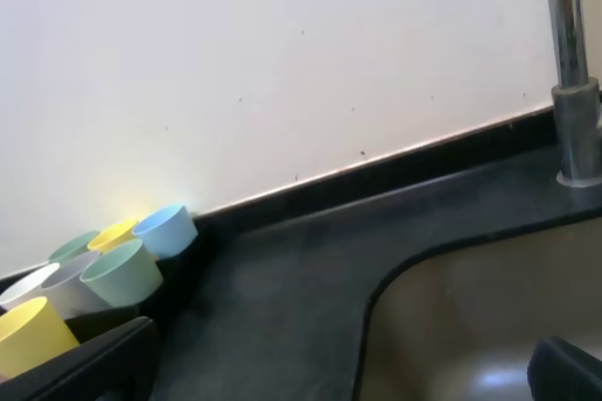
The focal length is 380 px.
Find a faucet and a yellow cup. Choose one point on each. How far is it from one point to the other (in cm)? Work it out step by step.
Faucet: at (588, 120), depth ≈ 33.1 cm
Yellow cup: at (117, 234), depth ≈ 55.2 cm
Difference in the image plane ≈ 55.5 cm
Depth difference = 55.2 - 33.1 = 22.1 cm
Total distance = sqrt(difference in the image plane^2 + depth difference^2) = sqrt(55.5^2 + 22.1^2) = 59.7 cm
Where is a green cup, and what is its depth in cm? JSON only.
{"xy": [121, 275], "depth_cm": 42.3}
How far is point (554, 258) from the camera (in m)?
0.344
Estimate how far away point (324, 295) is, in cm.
37.2
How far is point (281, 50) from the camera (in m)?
0.451
